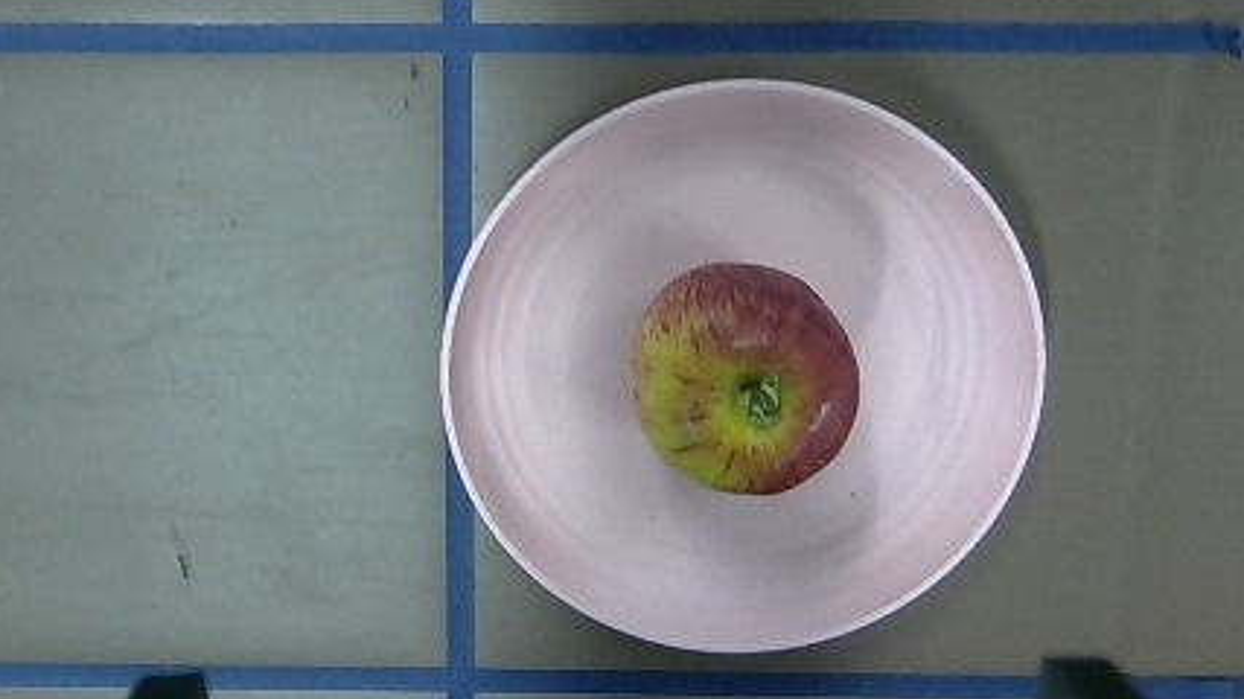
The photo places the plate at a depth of 45.5 centimeters.
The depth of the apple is 40.1 centimeters.
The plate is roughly 20.0 centimeters across.
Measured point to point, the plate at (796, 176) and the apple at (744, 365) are 8.4 centimeters apart.
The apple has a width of 6.7 centimeters.
